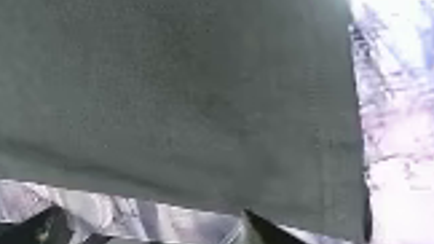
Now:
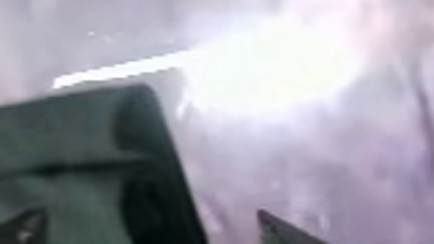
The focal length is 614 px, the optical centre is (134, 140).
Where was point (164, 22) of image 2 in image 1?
out of view
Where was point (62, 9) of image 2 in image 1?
out of view
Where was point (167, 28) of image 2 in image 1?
out of view
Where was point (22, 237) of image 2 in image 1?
on the gripper
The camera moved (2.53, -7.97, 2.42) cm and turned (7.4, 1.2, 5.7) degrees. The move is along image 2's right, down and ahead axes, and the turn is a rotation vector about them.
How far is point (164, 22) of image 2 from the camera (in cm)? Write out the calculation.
In image 1: out of view, so can't triangulate
Depth by eye ≈ 24.0 cm
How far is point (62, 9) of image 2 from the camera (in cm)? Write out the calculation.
In image 1: out of view, so can't triangulate
Depth by eye ≈ 25.9 cm
